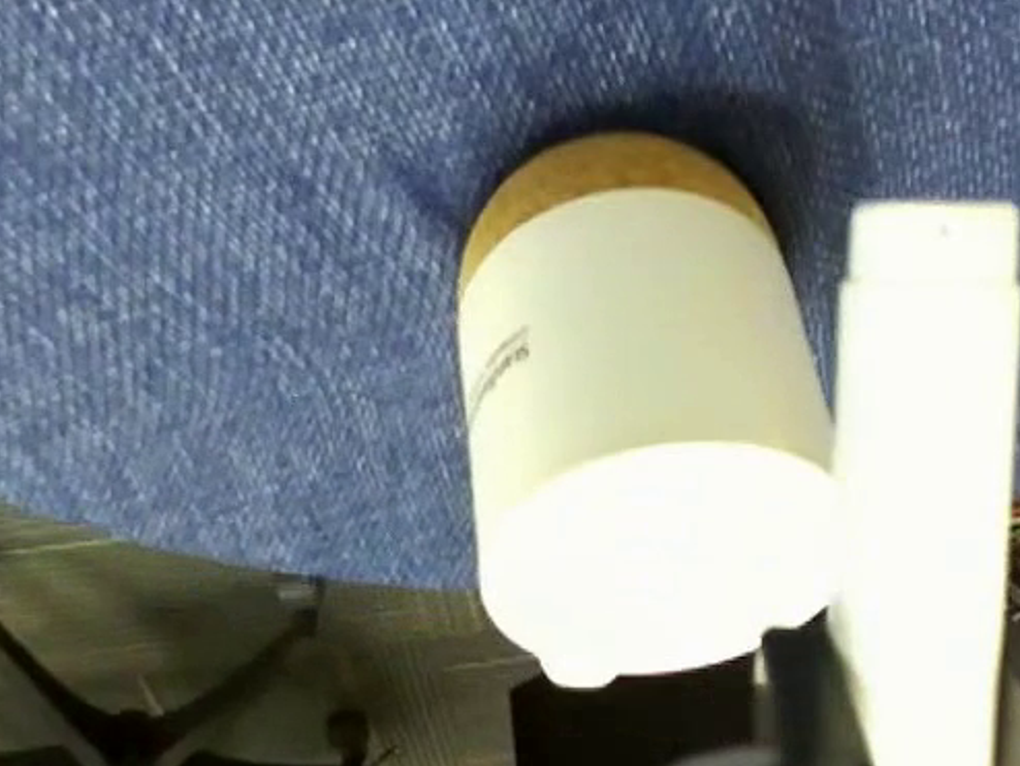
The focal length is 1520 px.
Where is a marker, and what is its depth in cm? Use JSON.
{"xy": [926, 411], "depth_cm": 14.4}
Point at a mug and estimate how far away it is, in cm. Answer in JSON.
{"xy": [636, 362], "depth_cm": 32.4}
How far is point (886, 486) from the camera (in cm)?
14.6
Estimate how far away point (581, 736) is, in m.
1.960
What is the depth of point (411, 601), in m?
1.846
